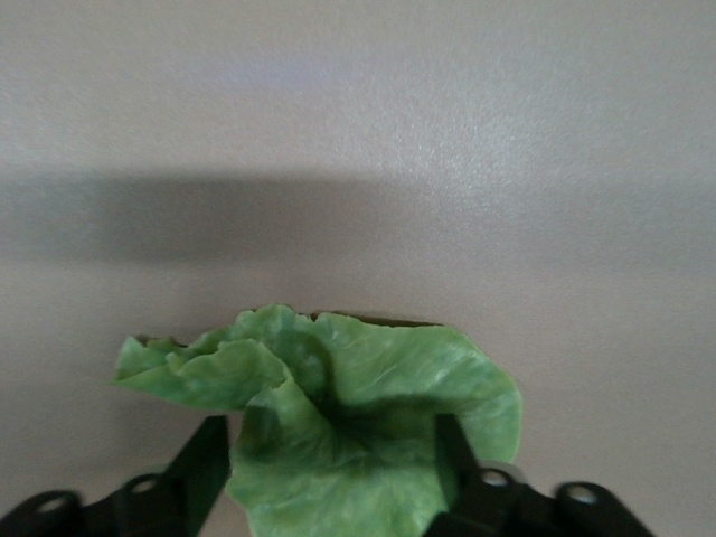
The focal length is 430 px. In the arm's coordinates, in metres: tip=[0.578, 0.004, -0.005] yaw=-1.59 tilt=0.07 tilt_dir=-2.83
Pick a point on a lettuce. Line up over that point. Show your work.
Lettuce: at (339, 394)
Spot straight below the gripper: (332, 427)
Offset right in the image ~ 0.004 m
Offset up in the image ~ 0.020 m
Image right, in the arm's axes = (cos(yaw), sin(yaw)) = (cos(-1.59), sin(-1.59)) = (-0.019, -1.000)
Image up, in the arm's axes = (-sin(yaw), cos(yaw)) = (1.000, -0.019)
Move = offset right * image right + offset up * image up = 0.004 * (-0.019, -1.000) + 0.020 * (1.000, -0.019) = (0.020, -0.004) m
Goal = tip + move = (0.578, 0.004) + (0.020, -0.004) = (0.598, 0.000) m
Length of the move = sqrt(0.020**2 + (-0.004)**2) = 0.02040 m
Lined up before moving (within 0.02 m)? 0.02040 >= 0.02, so no
